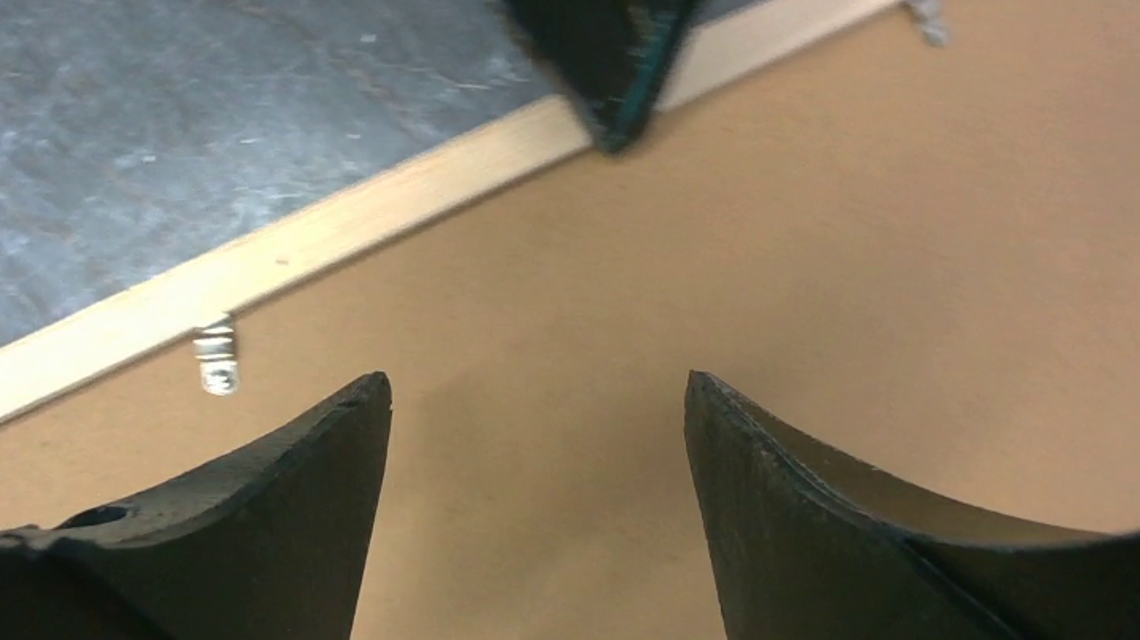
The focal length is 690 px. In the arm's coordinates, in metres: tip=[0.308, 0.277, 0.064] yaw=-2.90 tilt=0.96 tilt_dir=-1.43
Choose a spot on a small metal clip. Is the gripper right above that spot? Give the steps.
Small metal clip: pixel (215, 343)
Spot straight below the gripper: (515, 378)
Offset right in the image ≈ -0.081 m
Offset up in the image ≈ 0.010 m
Image right, in the arm's axes = (cos(yaw), sin(yaw)) = (cos(-2.90), sin(-2.90)) = (-0.971, -0.239)
Image up, in the arm's axes = (-sin(yaw), cos(yaw)) = (0.239, -0.971)
Move = offset right × image right + offset up × image up = -0.081 × (-0.971, -0.239) + 0.010 × (0.239, -0.971) = (0.081, 0.010) m
New position = tip + move = (0.308, 0.277) + (0.081, 0.010) = (0.389, 0.287) m
Length of the move = √(0.081² + 0.010²) = 0.082 m
Lined up (within 0.02 m)? 0.082 ≥ 0.02, so no
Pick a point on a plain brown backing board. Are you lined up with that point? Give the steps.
Plain brown backing board: pixel (902, 237)
Spot straight below the gripper: (515, 378)
Offset right in the image ≈ 0.120 m
Offset up in the image ≈ 0.044 m
Image right, in the arm's axes = (cos(yaw), sin(yaw)) = (cos(-2.90), sin(-2.90)) = (-0.971, -0.239)
Image up, in the arm's axes = (-sin(yaw), cos(yaw)) = (0.239, -0.971)
Move = offset right × image right + offset up × image up = 0.120 × (-0.971, -0.239) + 0.044 × (0.239, -0.971) = (-0.106, -0.071) m
New position = tip + move = (0.308, 0.277) + (-0.106, -0.071) = (0.202, 0.206) m
Length of the move = √((-0.106)² + (-0.071)²) = 0.128 m
Lined up (within 0.02 m)? 0.128 ≥ 0.02, so no
